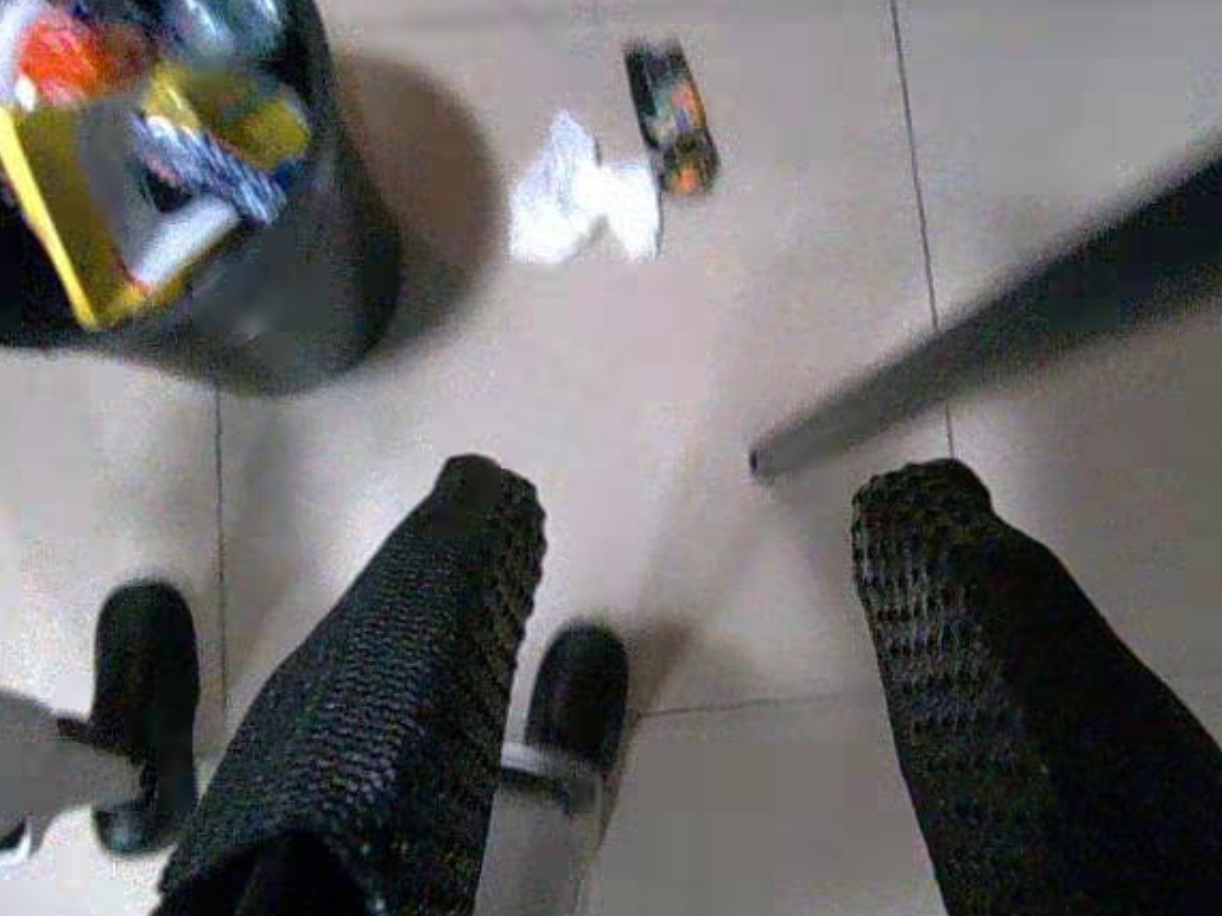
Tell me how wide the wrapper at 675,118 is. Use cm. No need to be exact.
Around 5 centimetres across.
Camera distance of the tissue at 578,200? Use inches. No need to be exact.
I'd say 25 inches.
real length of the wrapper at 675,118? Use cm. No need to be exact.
That's around 11 centimetres.
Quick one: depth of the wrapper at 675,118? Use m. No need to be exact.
0.63 metres from the camera.
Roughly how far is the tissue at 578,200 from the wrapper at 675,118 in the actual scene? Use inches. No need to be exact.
~4 inches
